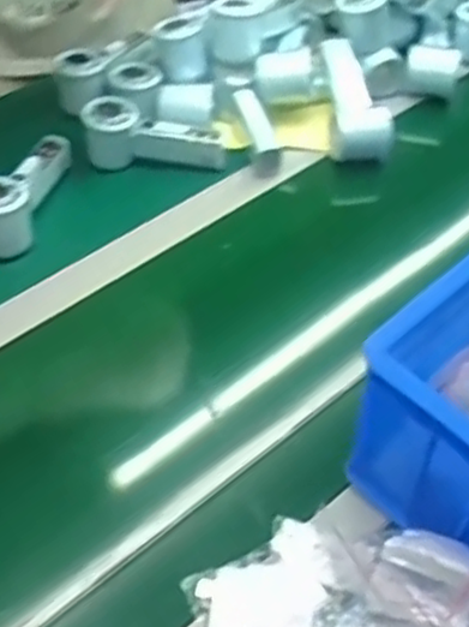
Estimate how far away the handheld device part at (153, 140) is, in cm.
89.6
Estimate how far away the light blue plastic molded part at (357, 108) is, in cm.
91.8
